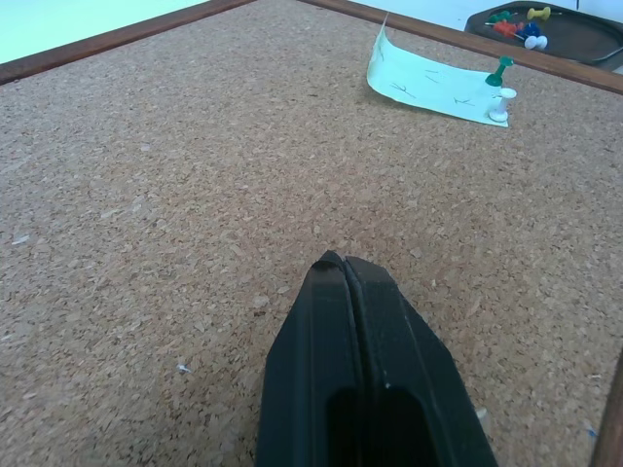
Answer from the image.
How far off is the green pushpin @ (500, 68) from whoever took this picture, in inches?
7.2

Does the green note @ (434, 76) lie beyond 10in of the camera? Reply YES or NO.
NO

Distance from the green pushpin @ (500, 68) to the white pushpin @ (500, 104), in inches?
1.1

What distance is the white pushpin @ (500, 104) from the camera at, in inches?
6.7

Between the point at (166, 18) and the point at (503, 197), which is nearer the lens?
point at (503, 197)

